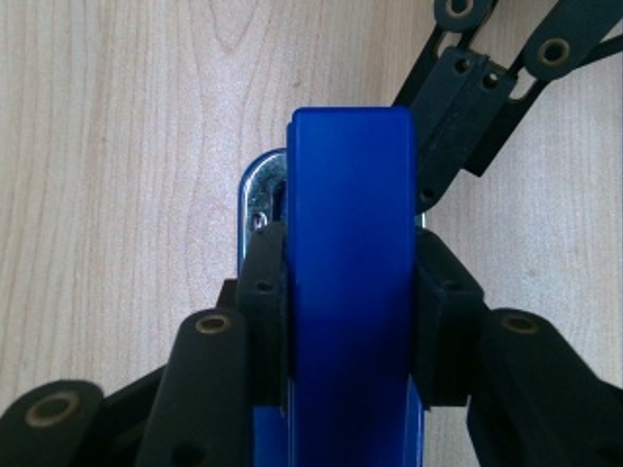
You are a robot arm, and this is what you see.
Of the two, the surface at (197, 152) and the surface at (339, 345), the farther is the surface at (197, 152).
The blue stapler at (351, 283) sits 7.1 centimeters from the camera.
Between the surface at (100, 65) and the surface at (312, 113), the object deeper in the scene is the surface at (100, 65).
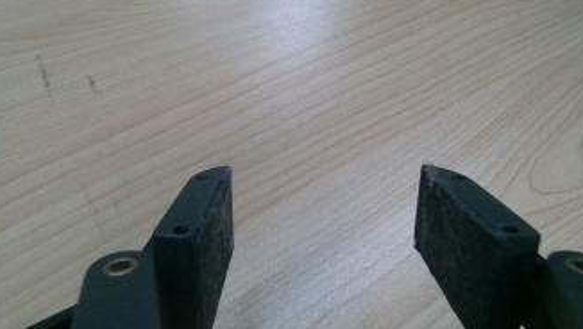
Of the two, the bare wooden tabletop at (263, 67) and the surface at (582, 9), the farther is the surface at (582, 9).
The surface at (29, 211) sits 15.7 centimeters from the camera.
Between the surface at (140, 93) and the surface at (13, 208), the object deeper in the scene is the surface at (140, 93).
